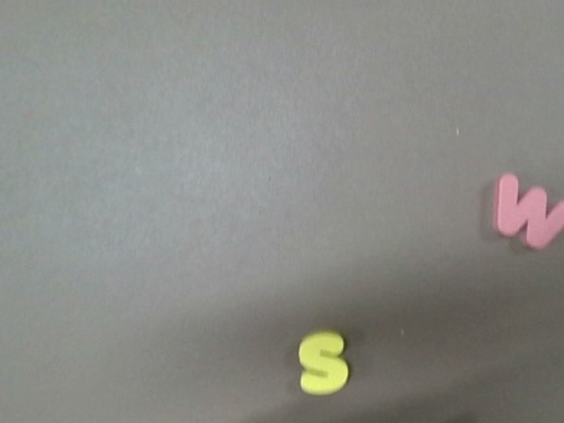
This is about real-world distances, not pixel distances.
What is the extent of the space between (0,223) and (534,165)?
22.0 centimetres

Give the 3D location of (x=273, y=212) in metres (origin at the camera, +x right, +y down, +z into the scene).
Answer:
(-0.003, 0.001, 0.233)

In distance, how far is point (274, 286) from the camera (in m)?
0.233

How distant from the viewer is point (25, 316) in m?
0.235

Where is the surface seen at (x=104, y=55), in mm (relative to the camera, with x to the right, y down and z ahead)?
(-69, -61, 237)

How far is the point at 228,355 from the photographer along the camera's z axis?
23.2 centimetres

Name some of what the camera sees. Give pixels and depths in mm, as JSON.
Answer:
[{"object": "brown counter", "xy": [100, 169], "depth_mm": 236}]

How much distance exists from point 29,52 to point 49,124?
0.029m

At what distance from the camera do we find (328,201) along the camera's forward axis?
9.17 inches

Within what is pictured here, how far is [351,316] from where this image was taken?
0.231 metres

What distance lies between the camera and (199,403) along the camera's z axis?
0.761 feet

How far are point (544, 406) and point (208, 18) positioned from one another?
0.217 meters

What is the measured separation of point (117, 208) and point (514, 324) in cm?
17.3

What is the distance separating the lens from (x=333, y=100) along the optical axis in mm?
234

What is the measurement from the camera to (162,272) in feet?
0.767
